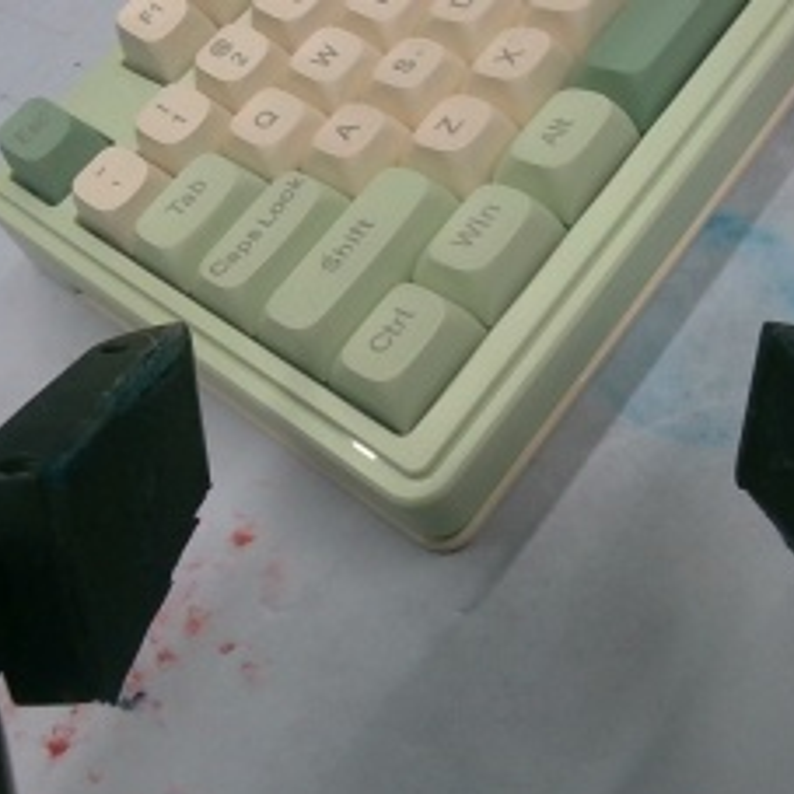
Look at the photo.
Is the Ctrl key located at column 414, row 341 more than 40 mm in width?
Answer:
No.
